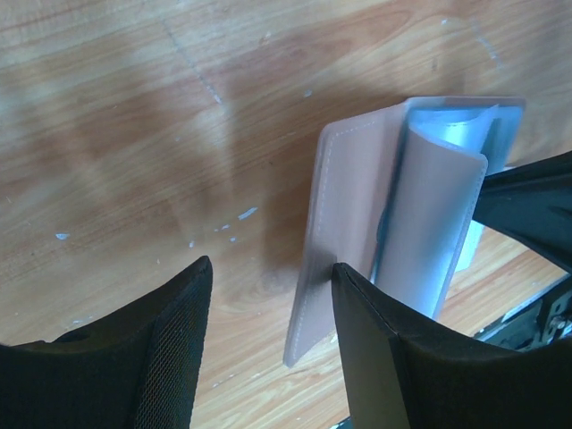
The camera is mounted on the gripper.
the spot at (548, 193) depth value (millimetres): 160
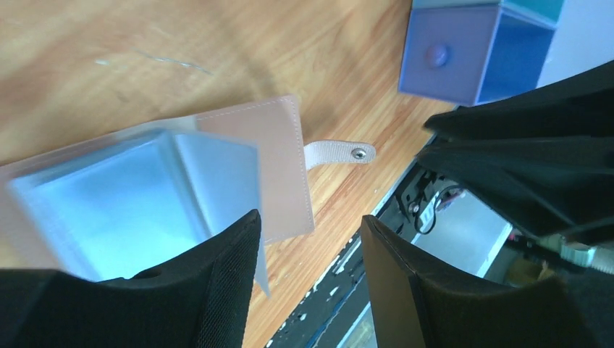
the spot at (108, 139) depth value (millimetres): 158
